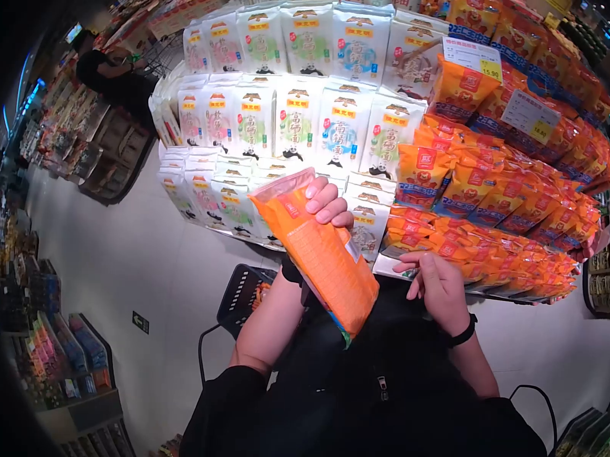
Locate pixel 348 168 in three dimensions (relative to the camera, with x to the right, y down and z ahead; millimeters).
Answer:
(118, -168, 637)

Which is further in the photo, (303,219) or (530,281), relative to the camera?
(530,281)

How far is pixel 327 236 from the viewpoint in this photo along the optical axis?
29.3 cm

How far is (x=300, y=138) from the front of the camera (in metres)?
0.64

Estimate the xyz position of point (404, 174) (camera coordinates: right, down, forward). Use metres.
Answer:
(0.240, -0.136, 0.530)

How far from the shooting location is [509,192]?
0.43 metres

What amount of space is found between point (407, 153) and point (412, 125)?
9.6cm

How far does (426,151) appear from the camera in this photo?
0.47 m

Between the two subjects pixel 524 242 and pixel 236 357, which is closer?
pixel 236 357

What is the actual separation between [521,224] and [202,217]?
1.15 metres

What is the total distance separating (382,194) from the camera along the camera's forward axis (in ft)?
1.98

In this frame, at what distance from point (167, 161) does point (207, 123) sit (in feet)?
0.74

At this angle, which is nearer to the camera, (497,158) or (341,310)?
(341,310)

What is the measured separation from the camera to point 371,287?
0.33 m

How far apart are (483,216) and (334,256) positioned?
557mm

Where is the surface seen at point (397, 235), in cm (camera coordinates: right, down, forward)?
(23.9, 1.7, 58.0)

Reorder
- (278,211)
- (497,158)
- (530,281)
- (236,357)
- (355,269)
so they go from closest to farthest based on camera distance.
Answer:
(278,211) → (355,269) → (236,357) → (497,158) → (530,281)

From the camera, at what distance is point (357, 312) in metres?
0.29

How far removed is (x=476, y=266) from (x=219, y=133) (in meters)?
0.89

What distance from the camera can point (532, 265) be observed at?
1.634ft

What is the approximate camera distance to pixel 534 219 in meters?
0.45

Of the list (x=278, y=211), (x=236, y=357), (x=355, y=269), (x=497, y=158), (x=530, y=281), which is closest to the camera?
(x=278, y=211)

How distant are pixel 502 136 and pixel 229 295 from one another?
140.5cm
